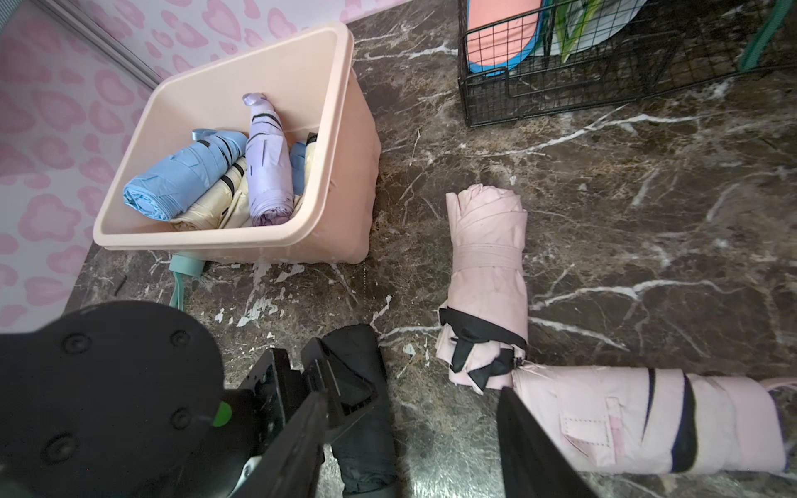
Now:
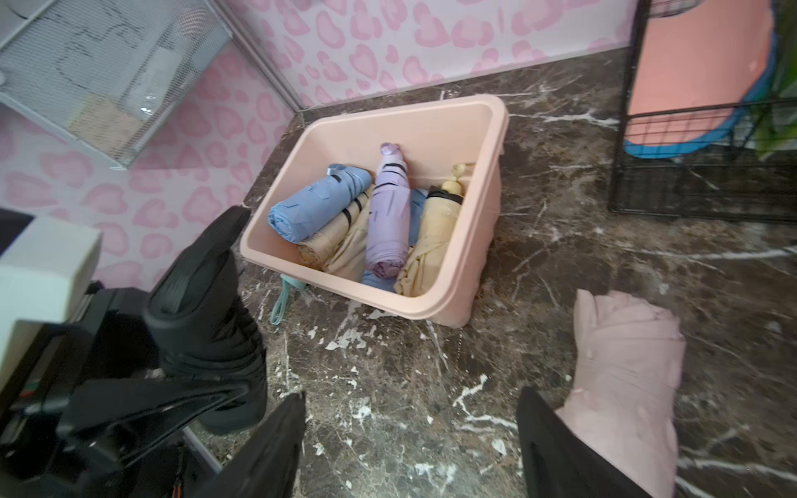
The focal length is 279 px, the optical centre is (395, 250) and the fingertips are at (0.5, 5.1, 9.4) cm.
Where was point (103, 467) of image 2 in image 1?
out of view
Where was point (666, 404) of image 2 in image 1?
[514, 261]
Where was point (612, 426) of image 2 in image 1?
[478, 290]
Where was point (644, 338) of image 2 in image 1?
[494, 214]
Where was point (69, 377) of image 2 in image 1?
out of view
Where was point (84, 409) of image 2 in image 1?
out of view
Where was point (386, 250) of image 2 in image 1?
[267, 199]
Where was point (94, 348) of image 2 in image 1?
out of view
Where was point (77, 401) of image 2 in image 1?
out of view
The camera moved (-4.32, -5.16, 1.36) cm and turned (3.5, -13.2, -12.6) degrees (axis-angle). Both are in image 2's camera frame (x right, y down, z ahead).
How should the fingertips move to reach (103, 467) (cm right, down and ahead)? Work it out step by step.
Match in image 1: out of view, so can't triangulate
Depth by eye ≈ 14.3 cm
Right of the camera ≈ -15.0 cm
Down from the camera ≈ 10.4 cm
From the fingertips = (right, down, depth) - fingertips = (-15.0, 10.4, 14.3) - (0.5, 5.1, 9.4) = (-15.5, 5.3, 4.9) cm
Is that point where the fingertips would close? no
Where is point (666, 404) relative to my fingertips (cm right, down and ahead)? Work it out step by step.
Match in image 1: (514, 261)
Lens distortion: small, but non-square pixels can throw off triangulation
Depth by eye ≈ 20.0 cm
Right of the camera ≈ 19.5 cm
Down from the camera ≈ 10.4 cm
From the fingertips = (right, down, depth) - fingertips = (19.5, 10.4, 20.0) - (0.5, 5.1, 9.4) = (19.0, 5.3, 10.6) cm
Is that point where the fingertips would close? no
